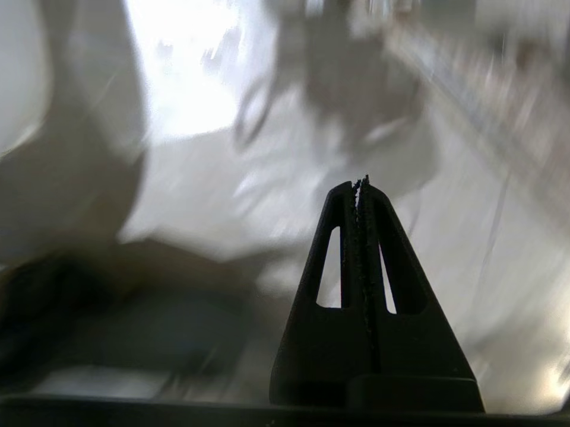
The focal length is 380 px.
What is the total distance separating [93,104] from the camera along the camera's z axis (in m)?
0.438

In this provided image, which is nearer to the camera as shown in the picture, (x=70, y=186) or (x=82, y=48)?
(x=82, y=48)

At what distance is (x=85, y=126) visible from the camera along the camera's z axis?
0.449 m

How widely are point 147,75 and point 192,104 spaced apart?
0.055 metres

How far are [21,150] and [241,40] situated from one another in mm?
280

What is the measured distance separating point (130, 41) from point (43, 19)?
0.261 ft

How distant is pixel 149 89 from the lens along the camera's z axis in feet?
1.440

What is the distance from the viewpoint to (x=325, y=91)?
465mm

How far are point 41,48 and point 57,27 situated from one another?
0.092 ft

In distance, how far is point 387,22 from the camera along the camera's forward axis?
0.434 metres

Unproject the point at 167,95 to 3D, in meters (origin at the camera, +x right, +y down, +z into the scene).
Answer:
(-0.135, -0.136, 0.445)

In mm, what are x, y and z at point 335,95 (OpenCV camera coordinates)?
(62, -147, 468)

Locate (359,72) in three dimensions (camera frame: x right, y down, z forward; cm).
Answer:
(9.1, -17.3, 45.7)

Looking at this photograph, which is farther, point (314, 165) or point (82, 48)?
point (314, 165)

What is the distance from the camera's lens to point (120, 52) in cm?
41.4

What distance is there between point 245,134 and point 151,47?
0.450ft

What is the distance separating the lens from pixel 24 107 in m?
0.420

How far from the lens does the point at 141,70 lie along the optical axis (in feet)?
1.401

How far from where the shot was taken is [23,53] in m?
0.393

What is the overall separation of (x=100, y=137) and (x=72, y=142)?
31 mm

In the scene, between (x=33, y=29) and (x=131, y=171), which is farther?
(x=131, y=171)
